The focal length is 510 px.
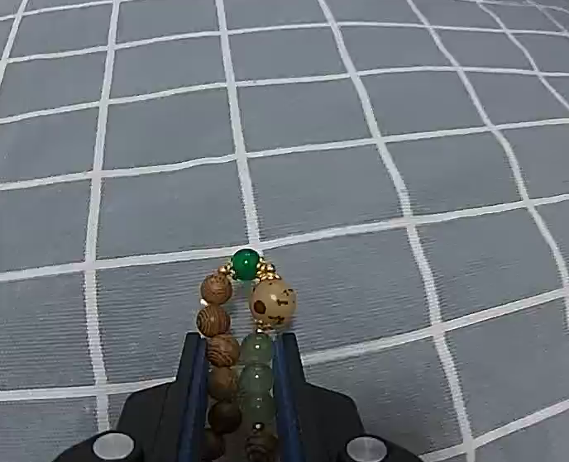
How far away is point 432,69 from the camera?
21.0cm

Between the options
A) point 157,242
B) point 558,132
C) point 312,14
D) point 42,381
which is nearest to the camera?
point 42,381

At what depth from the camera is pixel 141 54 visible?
0.201m

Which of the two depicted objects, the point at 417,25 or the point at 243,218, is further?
the point at 417,25

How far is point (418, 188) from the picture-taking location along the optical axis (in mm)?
171

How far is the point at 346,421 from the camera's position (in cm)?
8.4

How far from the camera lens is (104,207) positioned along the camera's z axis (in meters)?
0.157

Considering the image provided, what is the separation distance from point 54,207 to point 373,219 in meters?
0.105

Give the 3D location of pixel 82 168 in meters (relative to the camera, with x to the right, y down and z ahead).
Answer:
(-0.069, -0.022, 0.165)

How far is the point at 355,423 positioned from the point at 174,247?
0.086 m

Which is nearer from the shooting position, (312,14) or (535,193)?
(535,193)

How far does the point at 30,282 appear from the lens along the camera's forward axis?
14.0 cm

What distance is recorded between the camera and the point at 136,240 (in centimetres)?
15.2

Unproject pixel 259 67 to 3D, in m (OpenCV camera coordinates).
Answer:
(-0.010, -0.067, 0.201)

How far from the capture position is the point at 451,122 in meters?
0.190

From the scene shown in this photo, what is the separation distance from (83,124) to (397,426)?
14.9 centimetres

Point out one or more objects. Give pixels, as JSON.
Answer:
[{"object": "wooden bead bracelet", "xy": [232, 341]}]
